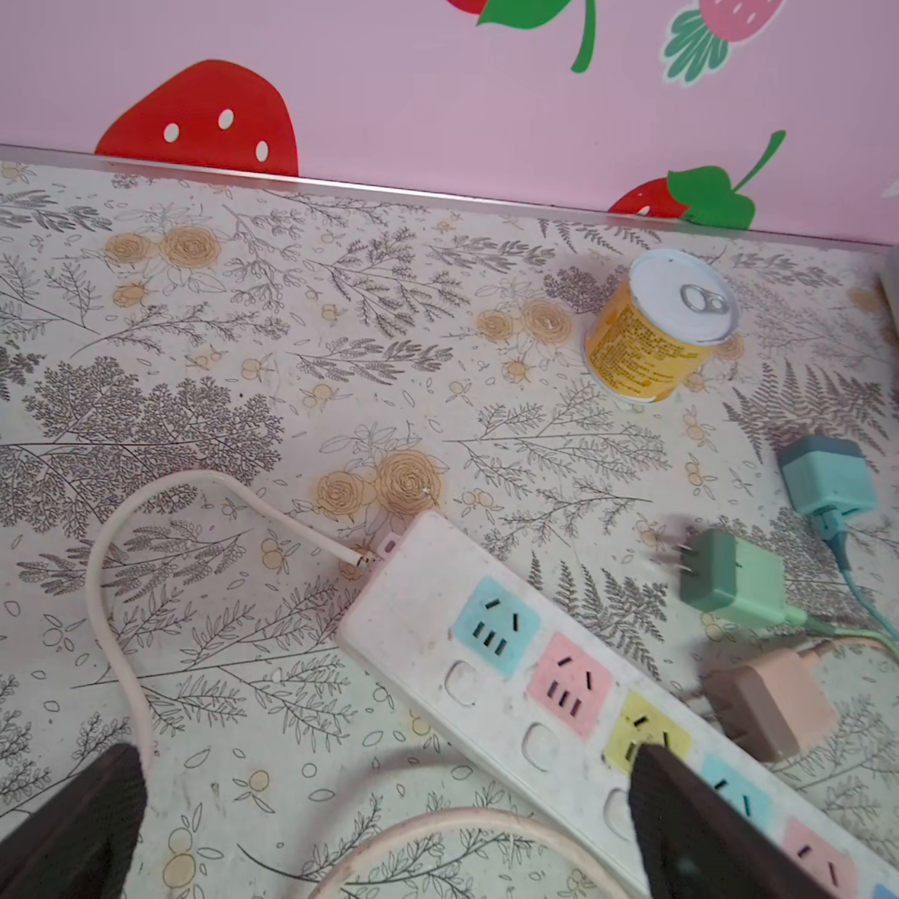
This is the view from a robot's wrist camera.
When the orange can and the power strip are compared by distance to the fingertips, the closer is the power strip.
